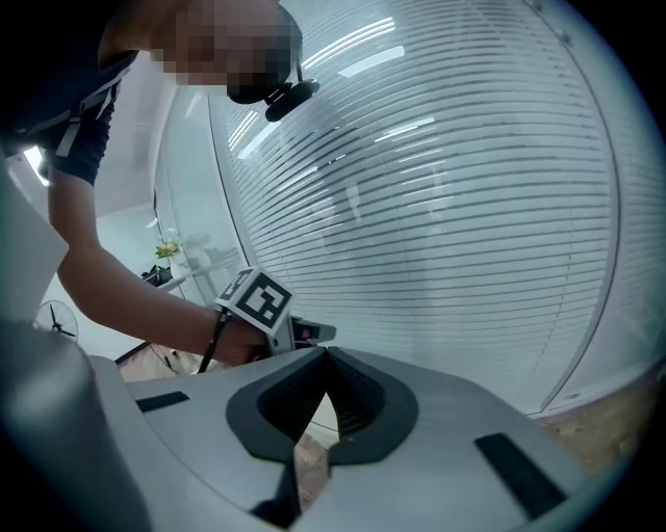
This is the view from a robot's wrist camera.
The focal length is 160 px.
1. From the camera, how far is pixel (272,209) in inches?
around 17.6 inches
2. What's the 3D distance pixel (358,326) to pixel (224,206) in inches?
around 26.5 inches
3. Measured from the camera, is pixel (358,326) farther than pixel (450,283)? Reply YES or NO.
YES
